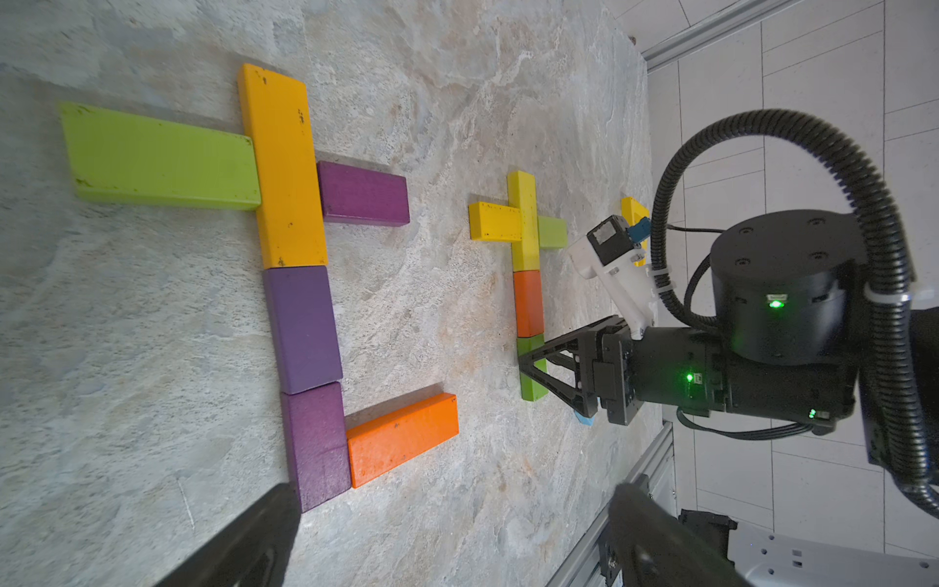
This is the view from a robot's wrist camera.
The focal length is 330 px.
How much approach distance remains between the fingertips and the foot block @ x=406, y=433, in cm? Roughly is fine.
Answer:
9 cm
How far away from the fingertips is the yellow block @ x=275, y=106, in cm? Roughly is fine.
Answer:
18 cm
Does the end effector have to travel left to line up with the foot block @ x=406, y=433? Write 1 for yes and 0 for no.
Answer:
1
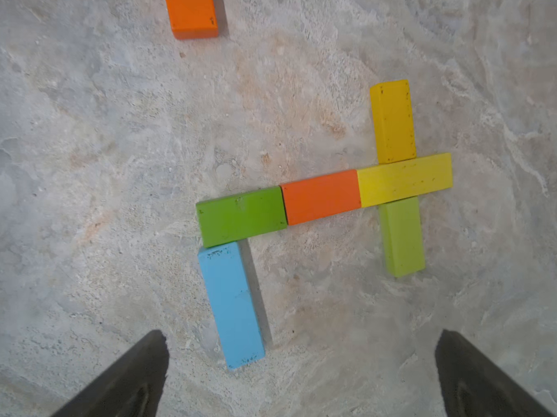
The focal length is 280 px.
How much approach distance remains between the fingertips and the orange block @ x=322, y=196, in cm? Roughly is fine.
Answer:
12 cm
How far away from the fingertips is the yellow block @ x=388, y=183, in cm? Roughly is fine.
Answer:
16 cm
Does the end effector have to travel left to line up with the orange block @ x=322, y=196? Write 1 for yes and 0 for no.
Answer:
0
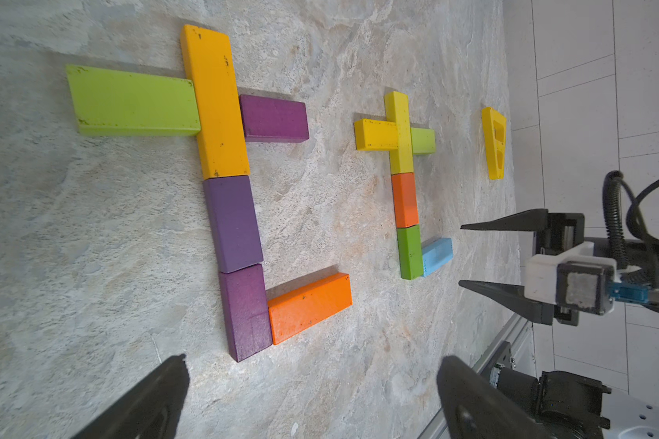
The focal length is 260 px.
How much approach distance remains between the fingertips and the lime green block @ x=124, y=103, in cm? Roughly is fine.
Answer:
9 cm
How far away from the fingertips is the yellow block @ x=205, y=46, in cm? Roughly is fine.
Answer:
18 cm
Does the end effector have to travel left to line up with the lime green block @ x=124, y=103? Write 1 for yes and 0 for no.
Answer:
1
